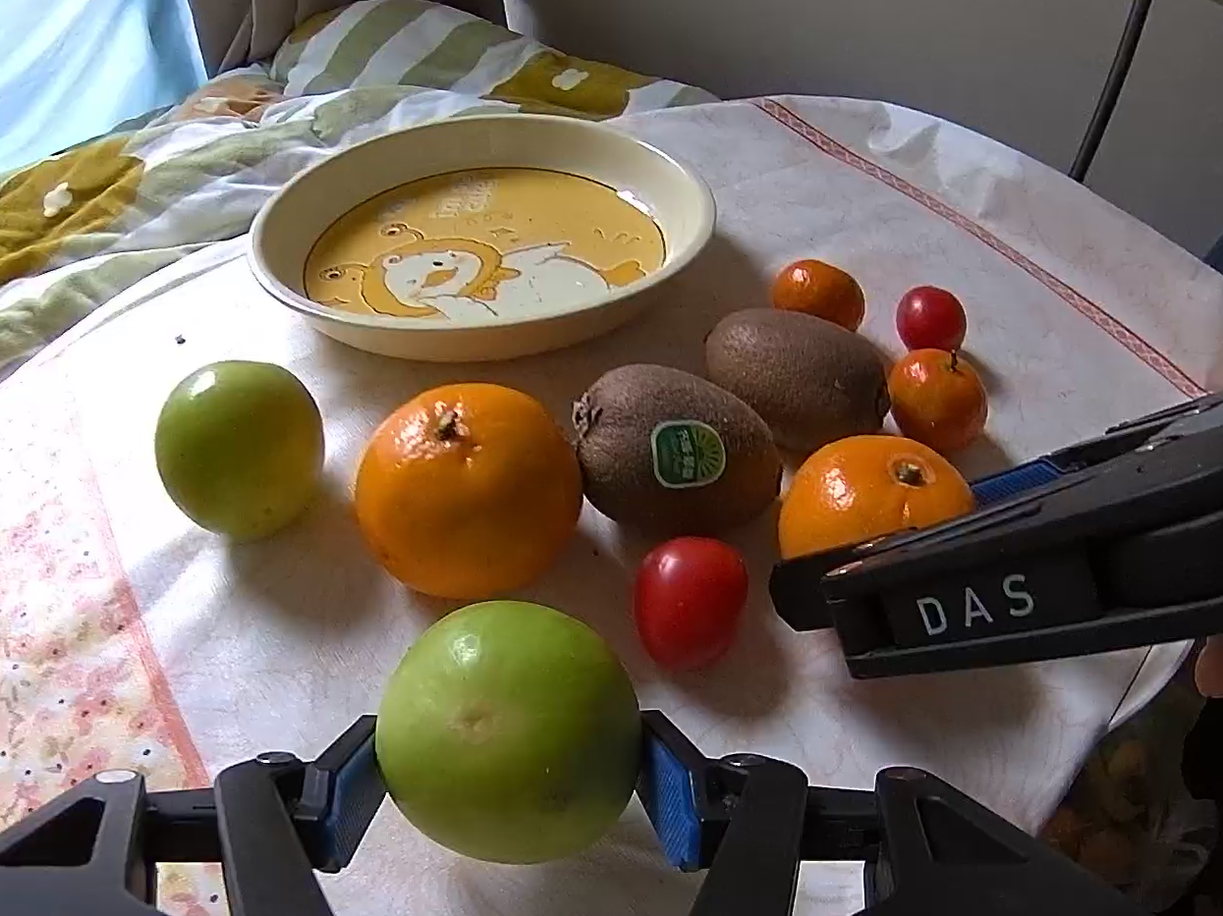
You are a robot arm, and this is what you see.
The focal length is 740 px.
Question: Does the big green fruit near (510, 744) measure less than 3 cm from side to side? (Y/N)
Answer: N.

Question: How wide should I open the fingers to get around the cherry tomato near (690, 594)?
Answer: 2.9 cm.

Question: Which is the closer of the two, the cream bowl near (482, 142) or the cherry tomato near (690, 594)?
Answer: The cherry tomato.

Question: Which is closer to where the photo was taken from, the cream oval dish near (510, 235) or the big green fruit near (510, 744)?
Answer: The big green fruit.

